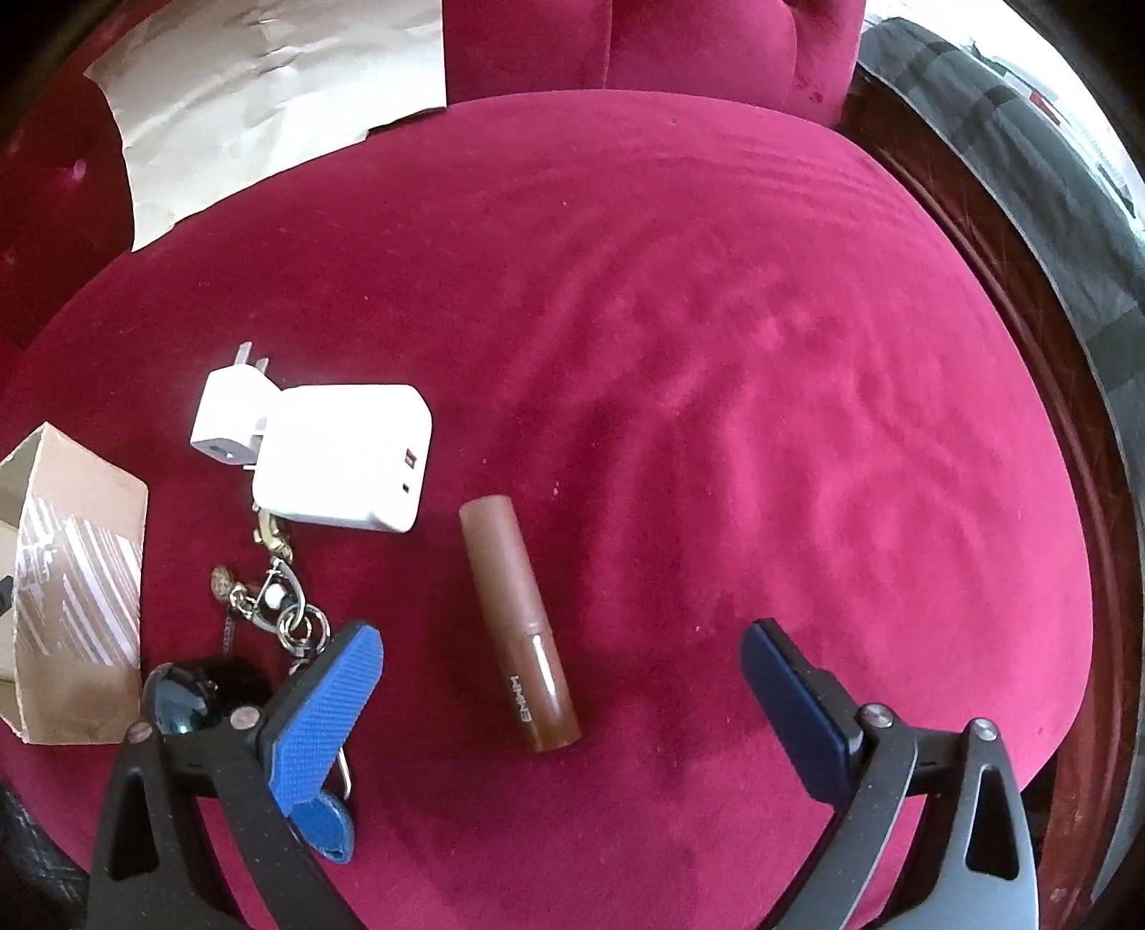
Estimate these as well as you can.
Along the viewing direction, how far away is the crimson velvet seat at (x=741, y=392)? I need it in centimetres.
15.3 cm
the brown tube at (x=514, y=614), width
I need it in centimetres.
1.6 cm
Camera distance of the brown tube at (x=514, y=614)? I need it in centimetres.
11.4 cm
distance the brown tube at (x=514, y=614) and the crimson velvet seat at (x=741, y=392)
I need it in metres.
0.113 m
